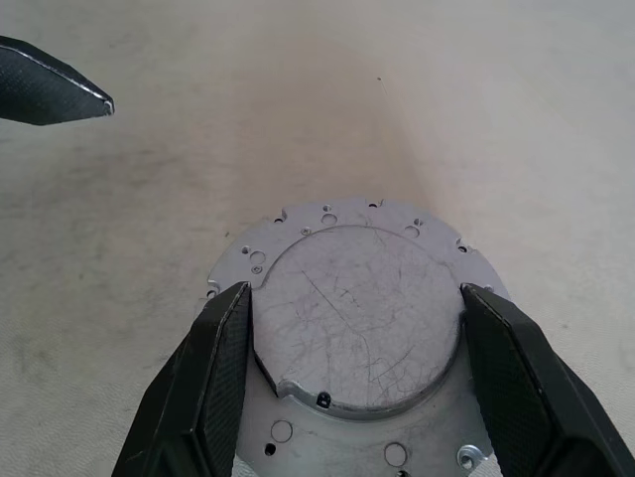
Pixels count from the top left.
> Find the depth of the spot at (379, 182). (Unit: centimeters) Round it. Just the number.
19
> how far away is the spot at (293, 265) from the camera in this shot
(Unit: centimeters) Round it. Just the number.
11
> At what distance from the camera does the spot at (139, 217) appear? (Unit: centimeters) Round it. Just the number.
17
